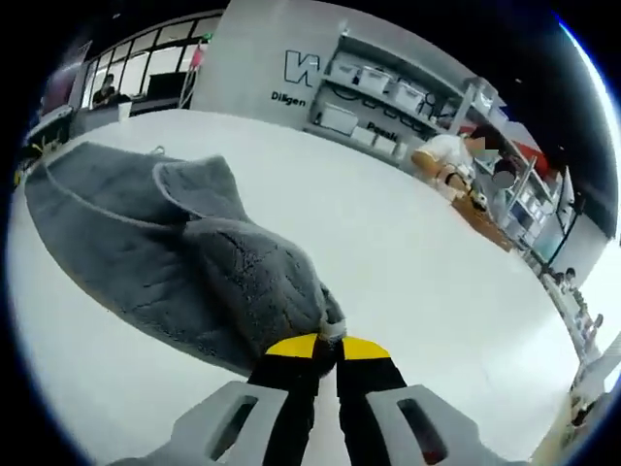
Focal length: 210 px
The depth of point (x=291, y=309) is 0.113 meters.
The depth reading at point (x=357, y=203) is 0.363 meters.
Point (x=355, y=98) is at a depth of 2.103 meters.
